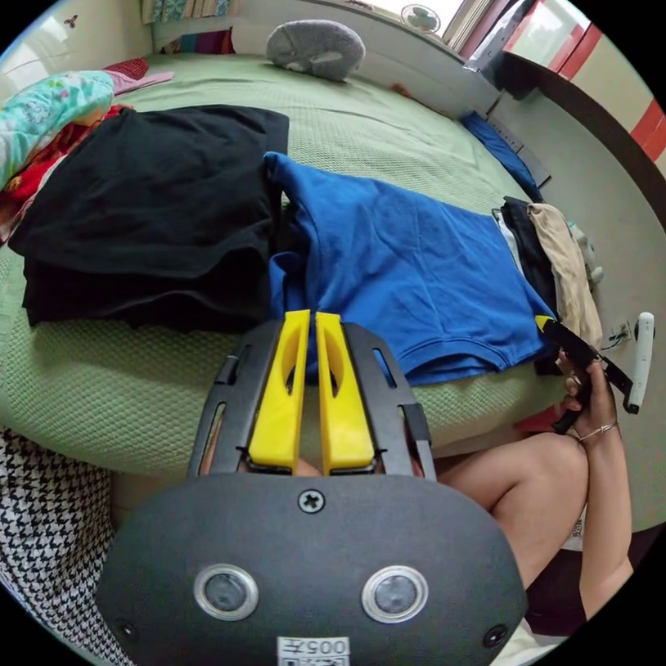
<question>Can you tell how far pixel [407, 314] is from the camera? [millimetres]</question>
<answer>Somewhere near 322 mm.</answer>
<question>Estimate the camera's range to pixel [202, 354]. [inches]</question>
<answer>It's roughly 9.2 in from the lens.</answer>
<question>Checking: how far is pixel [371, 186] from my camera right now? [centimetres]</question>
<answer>Estimated at 35.5 cm.</answer>
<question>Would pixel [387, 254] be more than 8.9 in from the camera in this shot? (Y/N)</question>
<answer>Y.</answer>
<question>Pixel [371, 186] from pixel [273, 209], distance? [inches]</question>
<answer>Just about 8.1 in.</answer>
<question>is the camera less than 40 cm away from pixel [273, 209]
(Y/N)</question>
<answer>Y.</answer>
